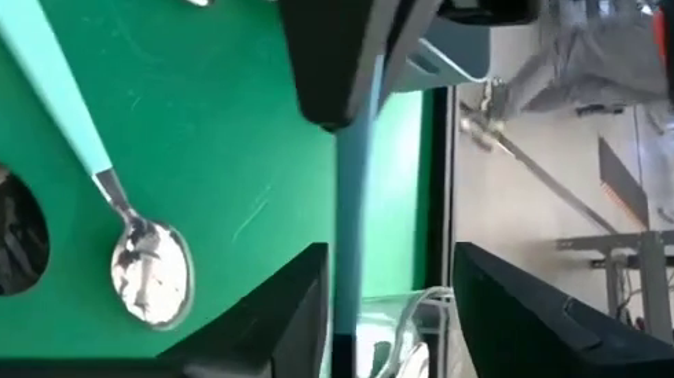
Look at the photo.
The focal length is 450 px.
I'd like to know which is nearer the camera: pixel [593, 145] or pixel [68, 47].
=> pixel [68, 47]
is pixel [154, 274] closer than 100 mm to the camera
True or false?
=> False
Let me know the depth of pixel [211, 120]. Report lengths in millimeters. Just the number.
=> 262
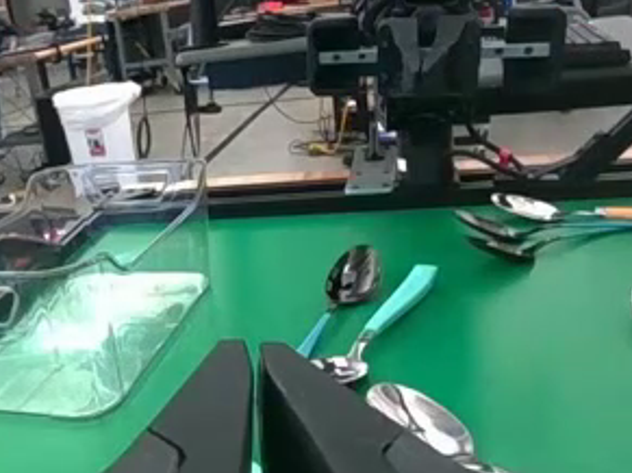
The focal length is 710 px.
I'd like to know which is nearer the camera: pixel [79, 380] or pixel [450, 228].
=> pixel [79, 380]
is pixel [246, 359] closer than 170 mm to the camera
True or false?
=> True
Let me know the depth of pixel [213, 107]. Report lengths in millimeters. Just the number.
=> 1209
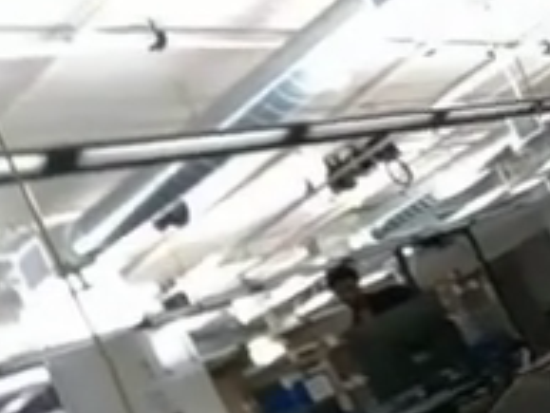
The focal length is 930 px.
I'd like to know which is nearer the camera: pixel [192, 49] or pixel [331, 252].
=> pixel [192, 49]
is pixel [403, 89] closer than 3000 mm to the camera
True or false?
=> False
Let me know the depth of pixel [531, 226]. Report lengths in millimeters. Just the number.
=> 5102
